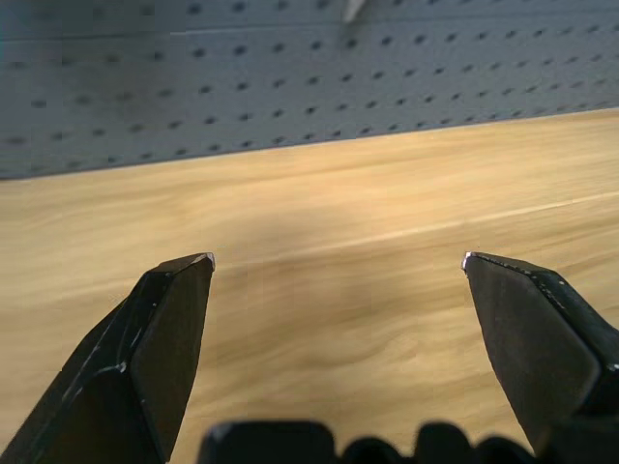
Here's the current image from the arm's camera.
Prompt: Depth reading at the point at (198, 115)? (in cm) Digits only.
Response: 27.3

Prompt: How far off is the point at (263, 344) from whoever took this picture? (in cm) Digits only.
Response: 21.3

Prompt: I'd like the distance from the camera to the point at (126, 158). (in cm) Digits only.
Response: 28.6

